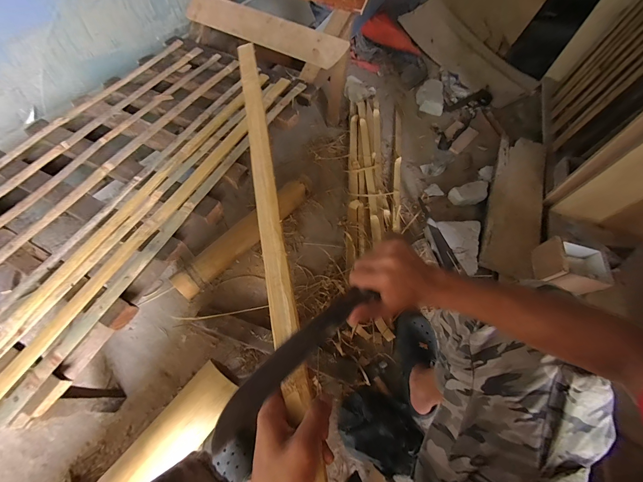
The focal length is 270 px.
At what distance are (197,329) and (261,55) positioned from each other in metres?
1.23

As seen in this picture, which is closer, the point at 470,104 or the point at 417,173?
the point at 417,173

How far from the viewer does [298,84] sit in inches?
35.61

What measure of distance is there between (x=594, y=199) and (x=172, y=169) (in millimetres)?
1489

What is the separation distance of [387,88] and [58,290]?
1576 millimetres

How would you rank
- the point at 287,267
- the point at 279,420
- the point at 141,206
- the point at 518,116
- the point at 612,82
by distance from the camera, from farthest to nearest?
the point at 518,116
the point at 612,82
the point at 141,206
the point at 287,267
the point at 279,420

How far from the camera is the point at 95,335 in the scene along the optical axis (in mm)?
588

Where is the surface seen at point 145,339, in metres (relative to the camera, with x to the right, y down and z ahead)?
(-0.538, 0.302, 0.838)

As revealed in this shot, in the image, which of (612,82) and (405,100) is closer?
(612,82)

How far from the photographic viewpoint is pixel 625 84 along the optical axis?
2.649 feet

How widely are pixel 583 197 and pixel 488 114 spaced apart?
53.8 centimetres

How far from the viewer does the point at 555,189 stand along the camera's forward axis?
98.4cm

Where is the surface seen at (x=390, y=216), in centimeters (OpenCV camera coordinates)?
(26.2, -9.2, 104.3)

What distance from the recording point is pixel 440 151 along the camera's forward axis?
1223 mm

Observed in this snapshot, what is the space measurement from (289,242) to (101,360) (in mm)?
658

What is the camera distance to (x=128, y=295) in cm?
62.6

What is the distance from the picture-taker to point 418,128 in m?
1.30

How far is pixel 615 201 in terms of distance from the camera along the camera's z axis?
1.02 m

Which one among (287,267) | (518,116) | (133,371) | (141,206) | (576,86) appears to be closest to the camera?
(287,267)

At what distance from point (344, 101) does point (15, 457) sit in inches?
64.80

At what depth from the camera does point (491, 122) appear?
1.27 meters

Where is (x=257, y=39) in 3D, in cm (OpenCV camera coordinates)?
(-23.5, -74.0, 100.6)

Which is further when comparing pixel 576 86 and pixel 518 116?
pixel 518 116
